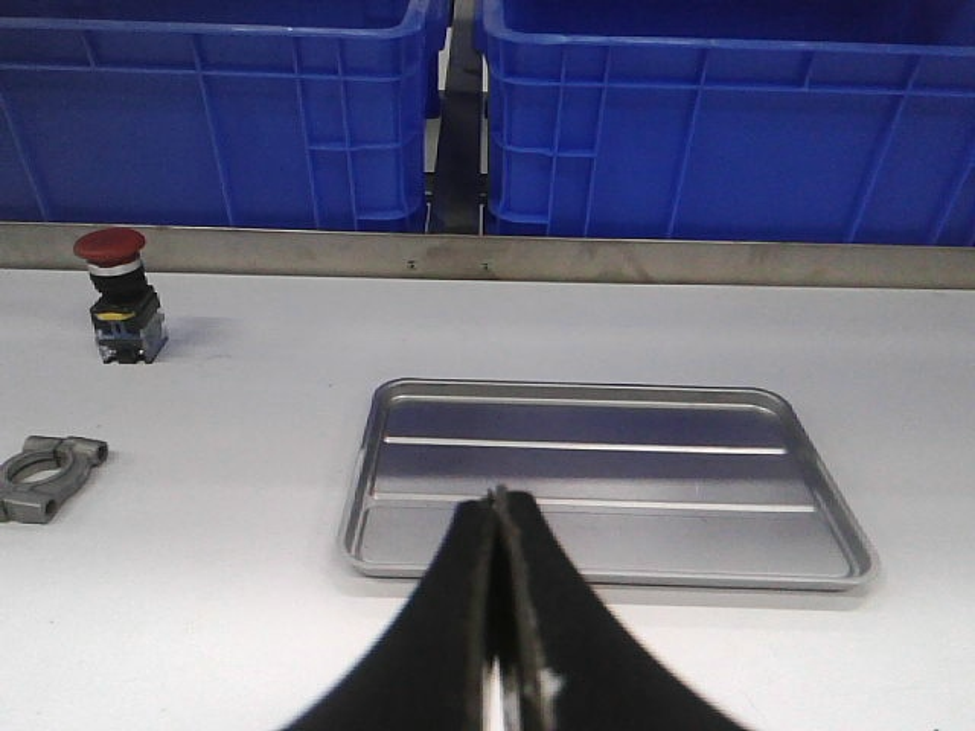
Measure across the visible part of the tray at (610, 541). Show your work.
True span ≈ 23.7 cm
Edge pixels: (355, 477), (841, 492)
Span in the image = √((841 - 355)² + (492 - 477)²) = 486 px
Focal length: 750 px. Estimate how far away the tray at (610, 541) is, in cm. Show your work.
Depth = focal length · true span / span in the image = 750 · 23.7 / 486 = 36.6 cm
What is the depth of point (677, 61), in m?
0.489
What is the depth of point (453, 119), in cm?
73.9
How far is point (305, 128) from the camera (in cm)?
52.0
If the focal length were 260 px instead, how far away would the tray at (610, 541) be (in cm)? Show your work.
Depth = focal length · true span / span in the image = 260 · 23.7 / 486 = 12.7 cm
